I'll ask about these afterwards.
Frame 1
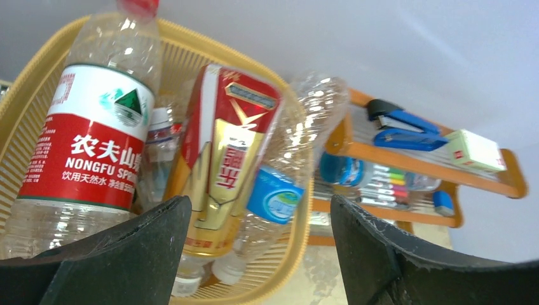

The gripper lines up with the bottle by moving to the left.
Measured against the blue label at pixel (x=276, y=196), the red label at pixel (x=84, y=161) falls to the left in the image.
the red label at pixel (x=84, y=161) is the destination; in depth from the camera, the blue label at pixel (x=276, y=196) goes closer
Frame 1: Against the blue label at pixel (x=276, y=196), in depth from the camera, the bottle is closer.
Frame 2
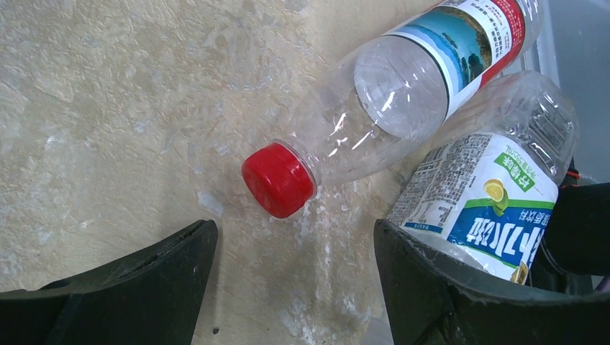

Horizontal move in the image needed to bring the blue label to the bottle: left.
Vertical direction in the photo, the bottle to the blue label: down.
